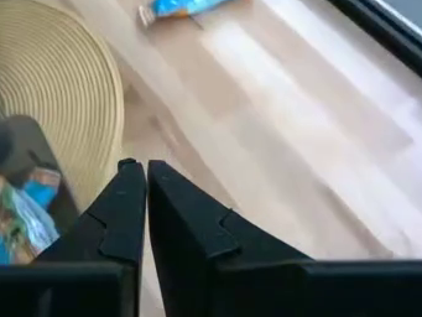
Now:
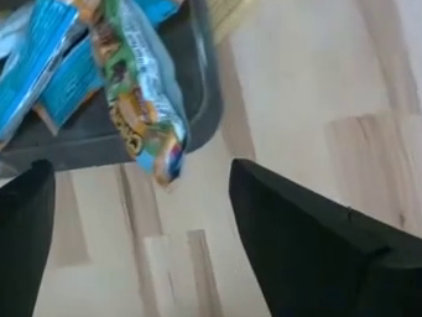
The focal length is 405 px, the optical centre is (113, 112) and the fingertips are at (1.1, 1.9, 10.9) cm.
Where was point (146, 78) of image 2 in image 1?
[33, 232]
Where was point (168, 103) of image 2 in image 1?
[50, 242]
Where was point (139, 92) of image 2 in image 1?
[29, 242]
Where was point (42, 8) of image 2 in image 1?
out of view
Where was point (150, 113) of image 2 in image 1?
[37, 252]
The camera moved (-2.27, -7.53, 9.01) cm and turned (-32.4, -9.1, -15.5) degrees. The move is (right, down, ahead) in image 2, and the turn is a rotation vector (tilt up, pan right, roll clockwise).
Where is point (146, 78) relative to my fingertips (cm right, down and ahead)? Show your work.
Match in image 1: (33, 232)
Lens distortion: small
Without the rotation = (33, 232) rotated by (32.4, 9.1, 15.5) degrees = (102, -18)
Shift in y = -18 - 78 = -96 px
Pixels from centre = -18 - 112 = -130 px
Depth = (focal length * move down - pixels from centre * move ahead) / shift = (405 * (-7.53) - (-130) * 9.01) / (-96) = (-3049.65 - (-1171.3)) / (-96) = -1878.35 / (-96) = 19.6 cm
Right of the camera = (x - centre x) * depth / focal length = (146 - 113) * 19.6 / 405 = 1.6 cm
Down from the camera = (y - centre y) * depth / focal length = (78 - 112) * 19.6 / 405 = -1.6 cm
Offset = (right, down, depth) - fingertips = (1.6, -1.6, 19.6) - (1.1, 1.9, 10.9) = (0.5, -3.5, 8.7) cm
Between the fingers? no
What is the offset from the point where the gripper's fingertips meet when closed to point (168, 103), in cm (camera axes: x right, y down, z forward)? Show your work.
Match in image 1: (50, 242)
Lens distortion: small
Without the rotation = (50, 242) rotated by (32.4, 9.1, 15.5) degrees = (116, -4)
Shift in y = -4 - 103 = -107 px
Pixels from centre = -4 - 112 = -116 px
Depth = (focal length * move down - pixels from centre * move ahead) / shift = (405 * (-7.53) - (-116) * 9.01) / (-107) = (-3049.65 - (-1045.16)) / (-107) = -2004.49 / (-107) = 18.7 cm
Right of the camera = (x - centre x) * depth / focal length = (168 - 113) * 18.7 / 405 = 2.5 cm
Down from the camera = (y - centre y) * depth / focal length = (103 - 112) * 18.7 / 405 = -0.4 cm
Offset = (right, down, depth) - fingertips = (2.5, -0.4, 18.7) - (1.1, 1.9, 10.9) = (1.4, -2.3, 7.8) cm
Between the fingers? no
